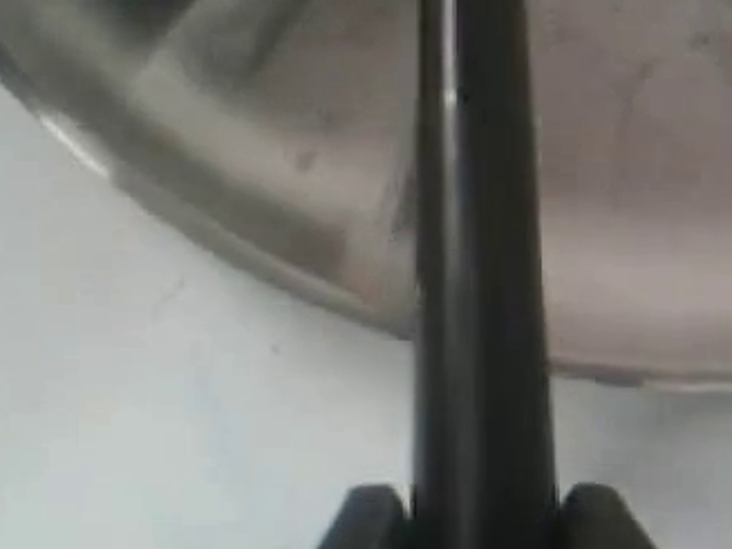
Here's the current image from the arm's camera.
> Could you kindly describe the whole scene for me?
A large, round, shiny metallic item, perhaps a plate or tray, rests on a white surface and extends out of view. A long, black, rod-like object runs up through the picture in front of it. Two dark gripper tips can be seen at the bottom edge, and the image is rather blurry.
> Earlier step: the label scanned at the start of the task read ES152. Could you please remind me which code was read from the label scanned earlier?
The code read from the label was ES152.
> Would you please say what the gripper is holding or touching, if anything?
The gripper appears to be holding a long, dark, glossy rod-like object.
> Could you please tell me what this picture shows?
It shows a close view of a dark, shiny rod-like object in front of a round metallic item on a white surface.
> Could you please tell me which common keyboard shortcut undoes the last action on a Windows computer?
Ctrl + Z
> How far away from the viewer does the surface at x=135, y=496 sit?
Approximately 16.6 centimetres.
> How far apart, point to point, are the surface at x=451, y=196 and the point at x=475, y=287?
Approximately 1.2 centimetres.
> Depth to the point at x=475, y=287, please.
Approximately 11.5 centimetres.
